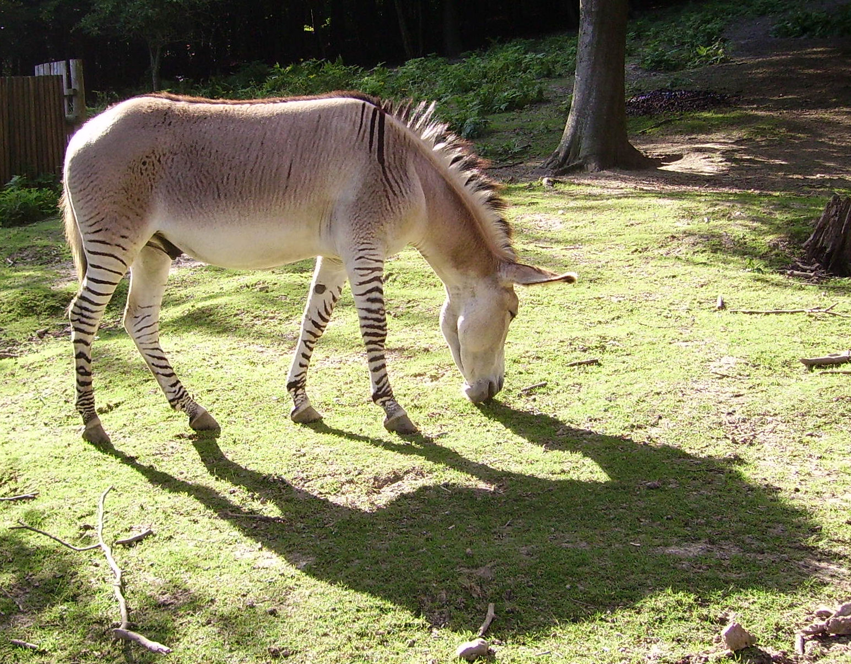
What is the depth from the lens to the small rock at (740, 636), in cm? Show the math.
Edge pixels: (721, 638), (756, 638)
Real span across the line of sight ≈ 16.1 cm
Span in pixels = 756 − 721 = 35 px
Focal length ≈ 740 px
Distance = focal length × real span / span in pixels = 740 × 16.1 / 35 = 340.4 cm
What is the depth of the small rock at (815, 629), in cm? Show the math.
Edge pixels: (800, 631), (826, 627)
Real span across the line of sight ≈ 12.4 cm
Span in pixels = √((826 − 800)² + (631 − 627)²) = 26 px
Distance = focal length × real span / span in pixels = 740 × 12.4 / 26 = 352.9 cm
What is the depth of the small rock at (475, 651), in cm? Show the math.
Edge pixels: (457, 656), (489, 644)
Real span across the line of sight ≈ 16.0 cm
Span in pixels = √((489 − 457)² + (656 − 644)²) = 34 px
Distance = focal length × real span / span in pixels = 740 × 16.0 / 34 = 348.2 cm
